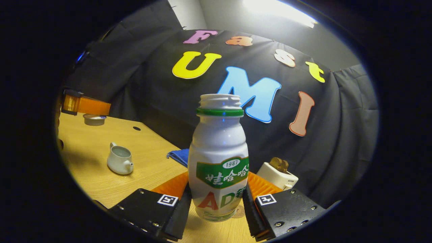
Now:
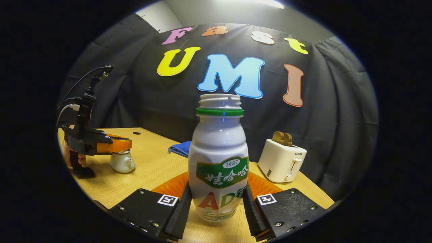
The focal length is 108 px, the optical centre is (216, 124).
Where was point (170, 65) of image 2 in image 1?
[187, 67]
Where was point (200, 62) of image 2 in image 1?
[218, 71]
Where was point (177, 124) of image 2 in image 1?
[180, 129]
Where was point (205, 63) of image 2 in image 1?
[223, 74]
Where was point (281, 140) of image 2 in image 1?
[278, 166]
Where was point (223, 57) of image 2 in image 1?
[241, 72]
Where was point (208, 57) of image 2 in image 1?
[227, 68]
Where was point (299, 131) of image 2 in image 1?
[295, 158]
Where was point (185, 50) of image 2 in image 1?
[206, 54]
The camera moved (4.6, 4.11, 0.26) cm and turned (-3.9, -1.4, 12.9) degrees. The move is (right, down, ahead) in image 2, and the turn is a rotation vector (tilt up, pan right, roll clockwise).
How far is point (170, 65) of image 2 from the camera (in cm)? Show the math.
In image 1: (187, 67)
Lens distortion: too large to triangulate
Depth by eye ~ 61.4 cm
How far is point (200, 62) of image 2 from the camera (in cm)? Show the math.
In image 1: (218, 71)
Lens distortion: too large to triangulate
Depth by eye ~ 57.3 cm
